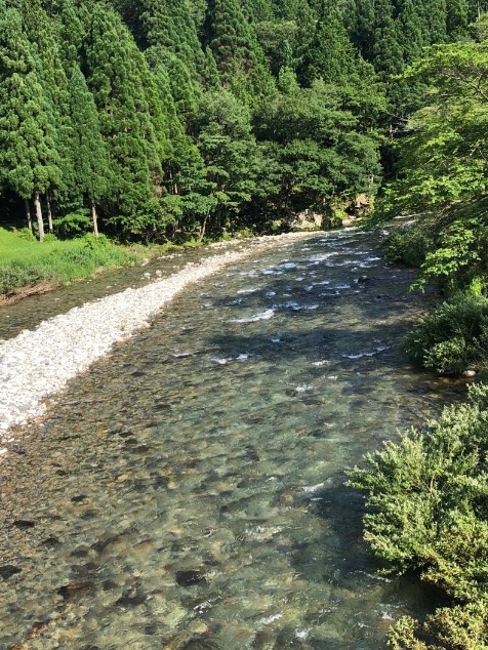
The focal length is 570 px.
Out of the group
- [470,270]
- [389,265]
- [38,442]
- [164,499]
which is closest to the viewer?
[164,499]

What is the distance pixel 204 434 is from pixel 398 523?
492cm

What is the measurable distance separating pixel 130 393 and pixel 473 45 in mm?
12759

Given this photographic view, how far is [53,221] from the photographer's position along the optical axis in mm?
41160

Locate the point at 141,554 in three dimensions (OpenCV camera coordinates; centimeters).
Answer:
(-139, 306, 797)

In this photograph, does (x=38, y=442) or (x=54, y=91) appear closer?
(x=38, y=442)

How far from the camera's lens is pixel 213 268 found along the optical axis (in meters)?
32.5

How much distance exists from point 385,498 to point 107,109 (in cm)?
4092

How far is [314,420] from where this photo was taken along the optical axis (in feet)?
36.8

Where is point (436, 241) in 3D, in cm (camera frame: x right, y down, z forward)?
(678, -302, 2045)

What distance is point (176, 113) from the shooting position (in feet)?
154

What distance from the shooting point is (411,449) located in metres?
8.05

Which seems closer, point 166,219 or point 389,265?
point 389,265

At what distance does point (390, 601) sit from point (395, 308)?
44.3ft

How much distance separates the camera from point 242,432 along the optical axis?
11.2m

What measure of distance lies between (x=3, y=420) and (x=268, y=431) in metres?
5.99

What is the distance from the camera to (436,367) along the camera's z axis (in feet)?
42.1

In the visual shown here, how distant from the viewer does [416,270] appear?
24.9 meters

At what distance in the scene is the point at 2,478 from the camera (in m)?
10.4

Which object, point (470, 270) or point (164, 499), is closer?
point (164, 499)

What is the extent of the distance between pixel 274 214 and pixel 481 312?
129 feet

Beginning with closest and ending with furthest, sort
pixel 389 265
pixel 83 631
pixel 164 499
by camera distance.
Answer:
pixel 83 631
pixel 164 499
pixel 389 265

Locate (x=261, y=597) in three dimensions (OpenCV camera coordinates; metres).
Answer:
(0.19, 3.12, 6.96)
